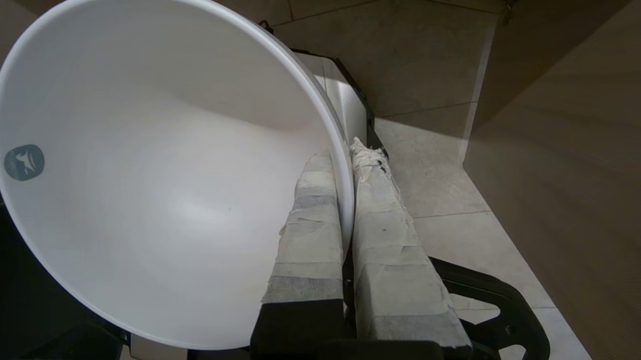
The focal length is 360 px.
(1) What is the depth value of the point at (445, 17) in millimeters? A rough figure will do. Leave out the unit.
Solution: 995
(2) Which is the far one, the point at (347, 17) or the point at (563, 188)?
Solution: point at (347, 17)
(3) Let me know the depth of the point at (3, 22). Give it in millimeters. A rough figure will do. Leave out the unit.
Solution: 941
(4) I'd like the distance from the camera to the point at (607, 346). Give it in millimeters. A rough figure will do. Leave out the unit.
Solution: 302
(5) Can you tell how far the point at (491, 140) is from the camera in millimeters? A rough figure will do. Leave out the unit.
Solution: 786
